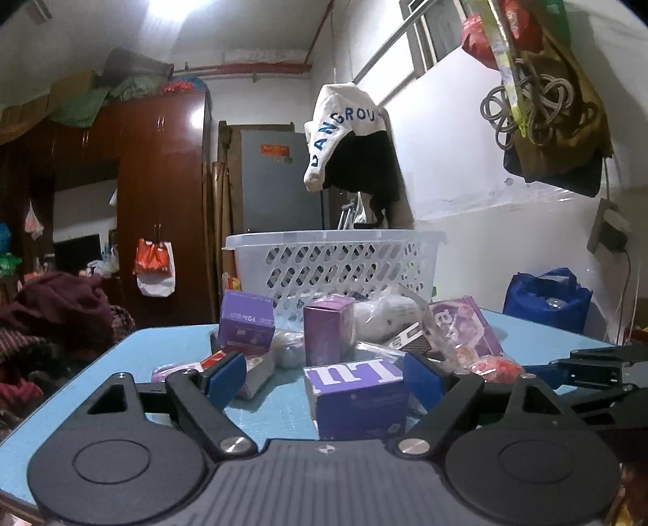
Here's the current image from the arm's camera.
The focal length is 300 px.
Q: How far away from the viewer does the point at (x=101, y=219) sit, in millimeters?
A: 2363 millimeters
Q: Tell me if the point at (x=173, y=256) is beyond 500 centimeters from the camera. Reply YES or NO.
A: NO
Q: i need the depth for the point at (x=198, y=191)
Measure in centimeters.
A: 222.2 centimeters
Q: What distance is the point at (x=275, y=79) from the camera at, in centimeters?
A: 274.0 centimeters
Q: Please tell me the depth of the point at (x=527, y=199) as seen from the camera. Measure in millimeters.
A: 713 millimeters
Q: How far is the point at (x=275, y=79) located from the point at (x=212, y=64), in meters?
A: 0.739 meters
